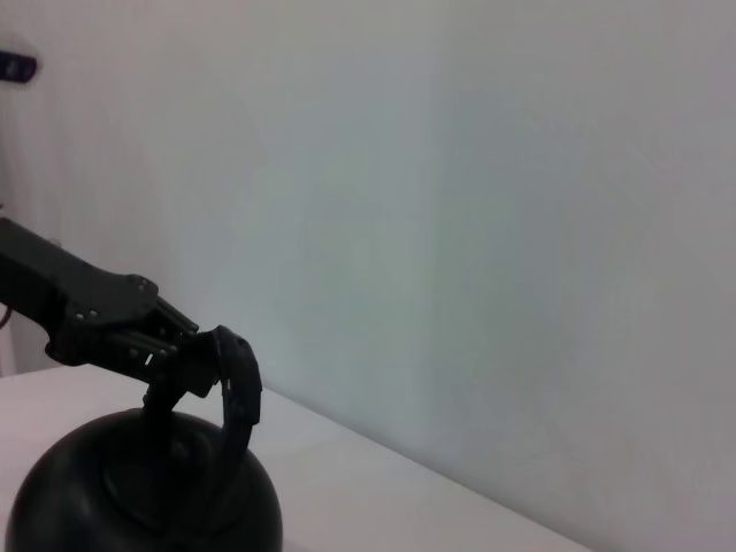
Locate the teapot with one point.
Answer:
(139, 496)

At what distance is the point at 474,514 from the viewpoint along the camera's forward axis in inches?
19.40

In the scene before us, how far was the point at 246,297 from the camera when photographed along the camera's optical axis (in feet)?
2.37

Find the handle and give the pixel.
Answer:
(236,385)

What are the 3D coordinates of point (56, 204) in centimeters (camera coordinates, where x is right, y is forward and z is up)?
(-47.5, 104.7, 11.0)

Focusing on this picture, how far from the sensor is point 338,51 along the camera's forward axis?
21.72 inches

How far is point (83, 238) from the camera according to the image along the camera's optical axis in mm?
999

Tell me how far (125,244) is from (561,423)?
0.64 meters

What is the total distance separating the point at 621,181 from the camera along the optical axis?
405 mm

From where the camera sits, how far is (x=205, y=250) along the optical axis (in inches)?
29.99

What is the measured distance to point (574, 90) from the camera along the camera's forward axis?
0.42 metres

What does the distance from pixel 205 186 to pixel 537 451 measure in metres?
0.44

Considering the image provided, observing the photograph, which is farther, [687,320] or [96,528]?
[687,320]

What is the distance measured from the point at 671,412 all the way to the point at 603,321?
6.4cm

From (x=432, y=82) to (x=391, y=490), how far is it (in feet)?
0.99

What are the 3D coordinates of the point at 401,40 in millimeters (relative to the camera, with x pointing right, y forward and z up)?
(19, 504, 171)

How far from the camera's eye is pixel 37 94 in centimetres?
101.5

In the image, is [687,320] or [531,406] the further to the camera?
[531,406]

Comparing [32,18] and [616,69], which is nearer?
[616,69]
